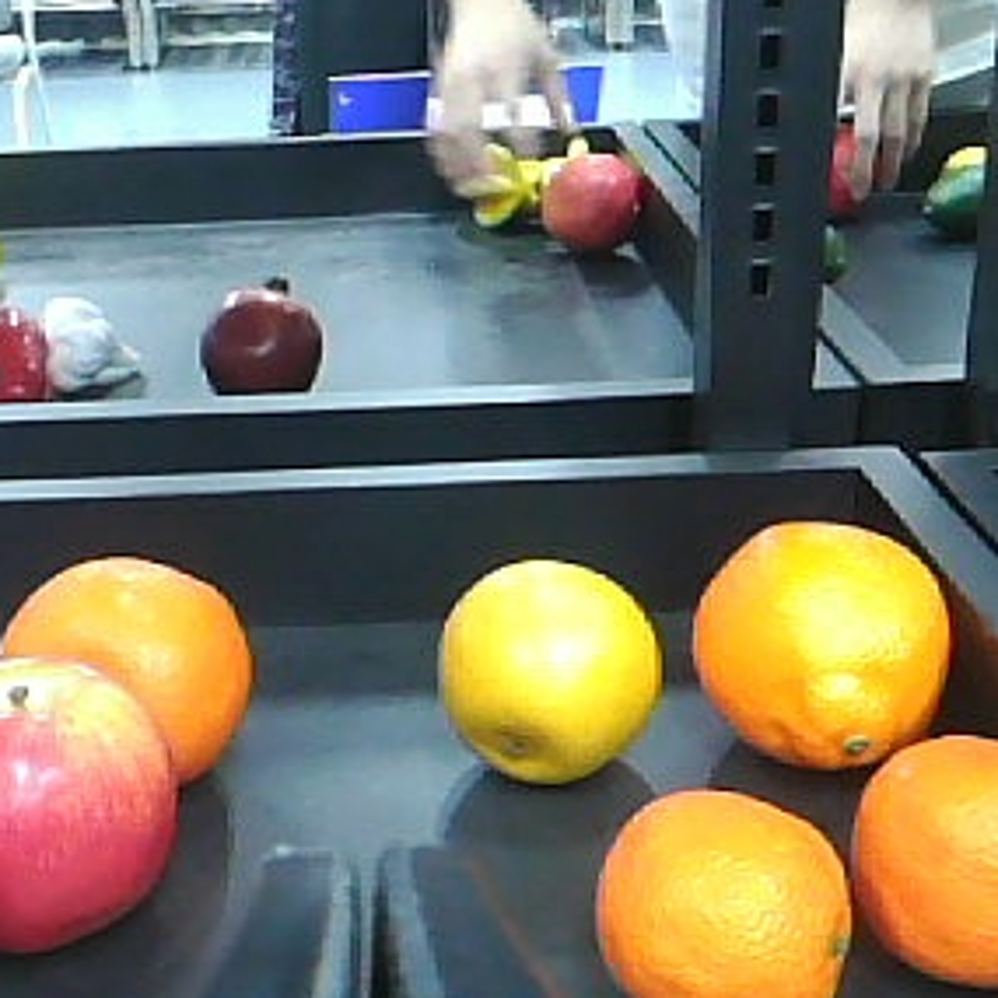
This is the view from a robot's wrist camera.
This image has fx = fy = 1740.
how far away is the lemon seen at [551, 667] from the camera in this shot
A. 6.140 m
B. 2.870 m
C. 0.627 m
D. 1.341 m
C
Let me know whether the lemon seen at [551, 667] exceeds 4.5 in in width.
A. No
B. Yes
A
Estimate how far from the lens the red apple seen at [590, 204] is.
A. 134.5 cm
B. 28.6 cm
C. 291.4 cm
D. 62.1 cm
A
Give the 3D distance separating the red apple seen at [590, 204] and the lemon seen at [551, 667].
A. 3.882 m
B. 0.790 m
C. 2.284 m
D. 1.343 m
B
